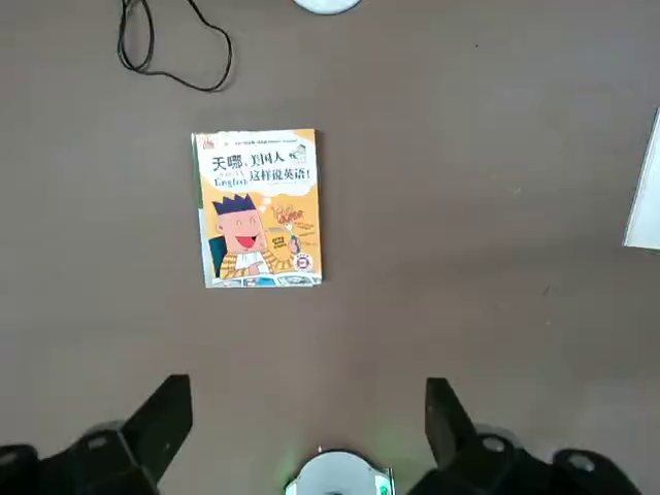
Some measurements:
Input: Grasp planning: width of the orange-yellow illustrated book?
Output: It measures about 18.1 centimetres.
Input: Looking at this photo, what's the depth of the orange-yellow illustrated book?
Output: It's about 59.4 centimetres away.
